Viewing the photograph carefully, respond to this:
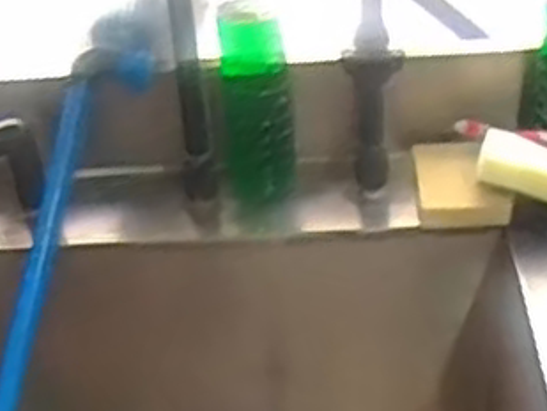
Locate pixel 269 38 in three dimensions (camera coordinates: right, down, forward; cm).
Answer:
(-0.3, -13.6, 91.6)

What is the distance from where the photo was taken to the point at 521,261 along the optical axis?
876mm

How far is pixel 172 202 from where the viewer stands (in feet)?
3.342

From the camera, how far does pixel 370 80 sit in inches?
35.13

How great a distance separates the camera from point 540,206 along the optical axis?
920 millimetres

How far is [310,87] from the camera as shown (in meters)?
0.992

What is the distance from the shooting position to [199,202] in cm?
97.9

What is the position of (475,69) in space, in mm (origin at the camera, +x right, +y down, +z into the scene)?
(180, -120, 991)

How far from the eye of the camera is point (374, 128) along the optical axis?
36.31 inches

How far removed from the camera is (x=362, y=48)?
895 millimetres

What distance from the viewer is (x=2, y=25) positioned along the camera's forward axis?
43.32 inches

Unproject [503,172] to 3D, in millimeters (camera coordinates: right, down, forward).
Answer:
(187, -26, 892)
